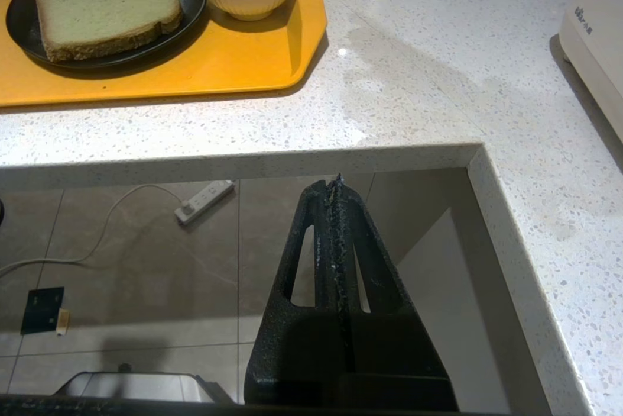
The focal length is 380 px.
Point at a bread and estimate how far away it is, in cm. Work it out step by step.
Location: (92, 28)
Endpoints: (41, 31), (172, 31)
Size in the image = 172 − 41 = 131 px
Physical size ≈ 11.7 cm
Distance from the camera = focal length × physical size / size in the image = 380 × 11.7 / 131 = 33.9 cm
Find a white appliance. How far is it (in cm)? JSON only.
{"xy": [615, 30], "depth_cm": 30.9}
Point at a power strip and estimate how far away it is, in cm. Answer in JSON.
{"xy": [197, 200], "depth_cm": 124.4}
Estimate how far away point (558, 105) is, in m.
0.35
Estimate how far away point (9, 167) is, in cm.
31.6
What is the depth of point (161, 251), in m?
1.19
